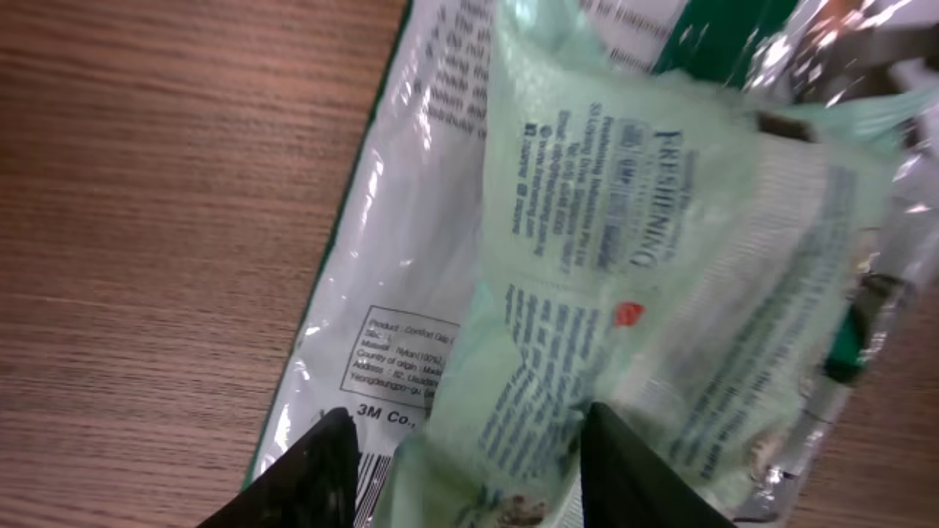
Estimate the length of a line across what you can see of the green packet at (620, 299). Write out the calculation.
True span ≈ 6.2 cm
Endpoints: (481, 266), (826, 350)
Apparent span = √((826 − 481)² + (350 − 266)²) = 355 px
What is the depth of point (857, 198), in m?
0.07
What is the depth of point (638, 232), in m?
0.07
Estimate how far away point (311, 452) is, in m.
0.07
